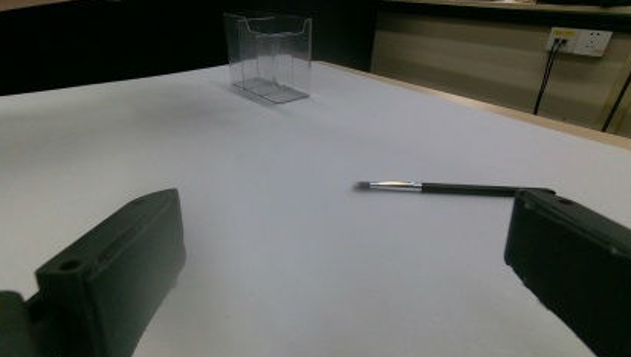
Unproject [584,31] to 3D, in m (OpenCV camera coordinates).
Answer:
(0.919, -0.505, 1.135)

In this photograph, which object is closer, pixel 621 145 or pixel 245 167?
pixel 245 167

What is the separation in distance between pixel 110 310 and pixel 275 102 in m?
0.400

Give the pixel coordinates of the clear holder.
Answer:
(268, 57)

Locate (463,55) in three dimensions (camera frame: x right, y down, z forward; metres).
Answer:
(0.654, -0.544, 1.464)

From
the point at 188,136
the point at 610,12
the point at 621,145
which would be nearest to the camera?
the point at 188,136

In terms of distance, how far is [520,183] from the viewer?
0.274 m

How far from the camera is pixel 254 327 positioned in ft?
0.534

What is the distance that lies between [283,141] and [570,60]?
1.350 m

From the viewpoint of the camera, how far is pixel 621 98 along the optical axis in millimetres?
1157

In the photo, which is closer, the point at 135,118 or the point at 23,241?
the point at 23,241

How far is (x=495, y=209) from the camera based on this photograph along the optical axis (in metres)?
0.242

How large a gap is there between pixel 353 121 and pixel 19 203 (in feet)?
1.031

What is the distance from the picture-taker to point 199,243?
21.3cm

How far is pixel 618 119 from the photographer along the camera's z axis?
1188 millimetres

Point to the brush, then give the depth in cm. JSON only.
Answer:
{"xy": [456, 188], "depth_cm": 25.9}

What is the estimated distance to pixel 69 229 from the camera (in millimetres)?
224

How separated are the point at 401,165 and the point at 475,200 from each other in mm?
71

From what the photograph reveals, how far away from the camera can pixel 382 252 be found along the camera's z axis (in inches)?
8.08
